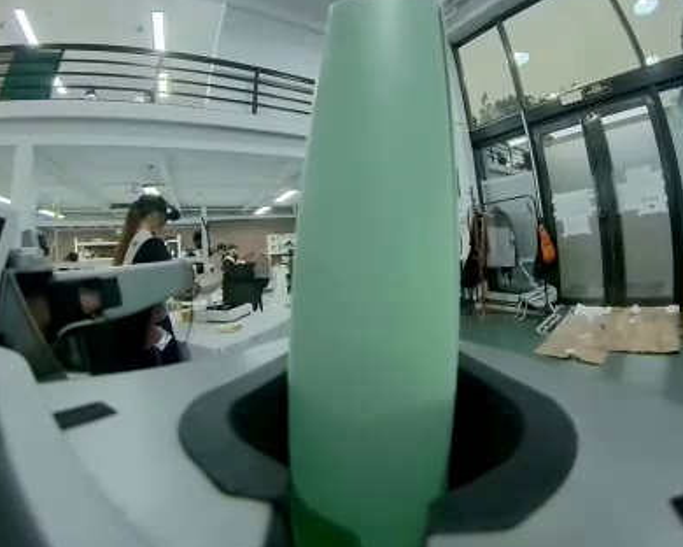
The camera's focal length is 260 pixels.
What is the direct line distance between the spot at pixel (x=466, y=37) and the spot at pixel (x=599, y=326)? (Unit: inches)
177.9 inches.
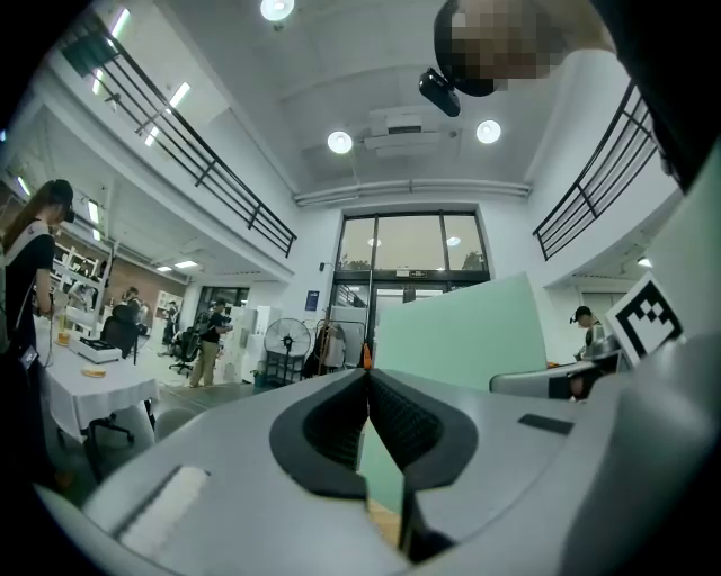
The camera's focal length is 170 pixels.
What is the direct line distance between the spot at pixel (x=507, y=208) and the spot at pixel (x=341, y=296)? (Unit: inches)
175.2 inches.
